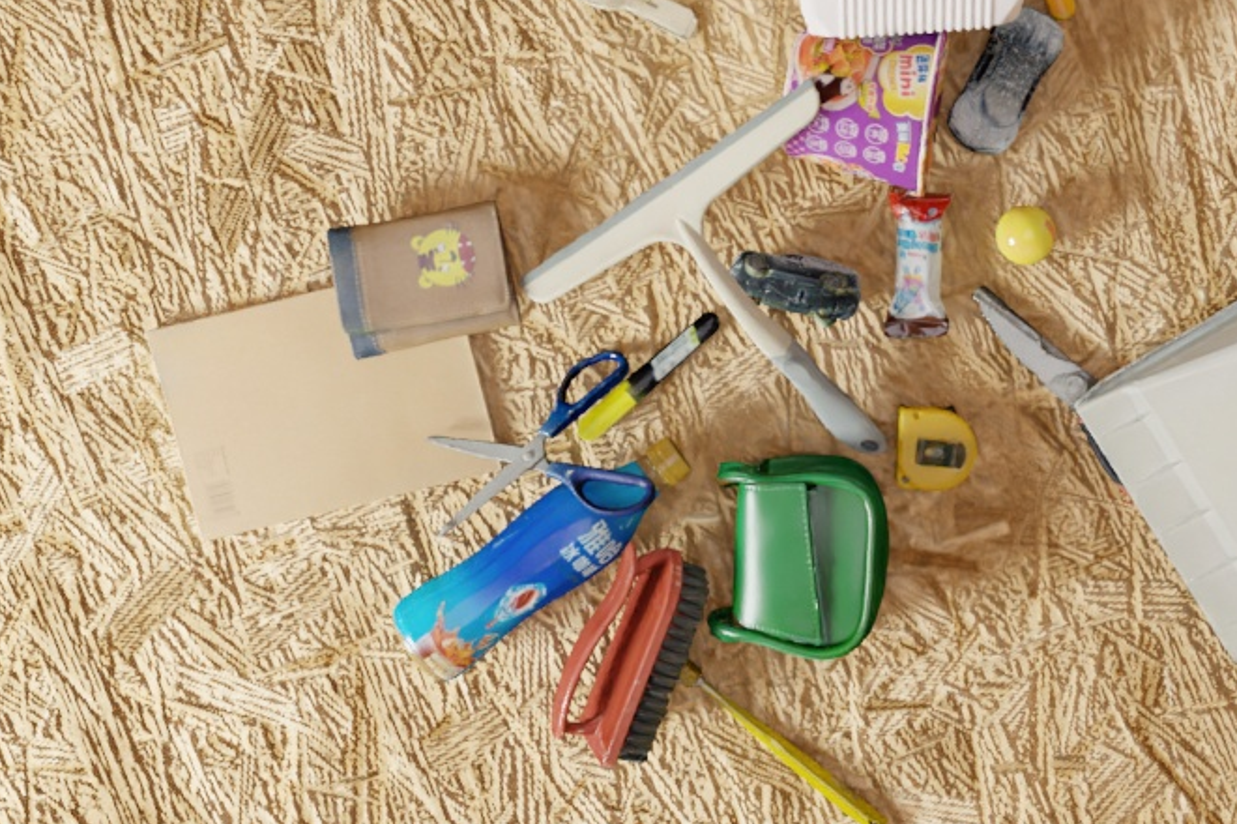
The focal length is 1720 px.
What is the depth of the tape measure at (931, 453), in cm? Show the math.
Opposite edges: (936, 406), (936, 491)
Physical size across the view ≈ 5.7 cm
Size in the image = 491 - 406 = 85 px
Distance from the camera = focal length · physical size / size in the image = 1720 · 5.7 / 85 = 115.3 cm
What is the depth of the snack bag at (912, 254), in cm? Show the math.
Opposite edges: (918, 193), (915, 337)
Physical size across the view ≈ 9.8 cm
Size in the image = √((918 - 915)² + (337 - 193)²) = 144 px
Distance from the camera = focal length · physical size / size in the image = 1720 · 9.8 / 144 = 117.1 cm
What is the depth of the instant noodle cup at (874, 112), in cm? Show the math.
Opposite edges: (787, 81), (940, 81)
Physical size across the view ≈ 10.0 cm
Size in the image = 940 - 787 = 153 px
Distance from the camera = focal length · physical size / size in the image = 1720 · 10.0 / 153 = 112.4 cm
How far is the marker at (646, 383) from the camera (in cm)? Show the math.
Opposite edges: (579, 437), (718, 316)
Physical size across the view ≈ 12.6 cm
Size in the image = √((718 - 579)² + (437 - 316)²) = 184 px
Distance from the camera = focal length · physical size / size in the image = 1720 · 12.6 / 184 = 117.8 cm
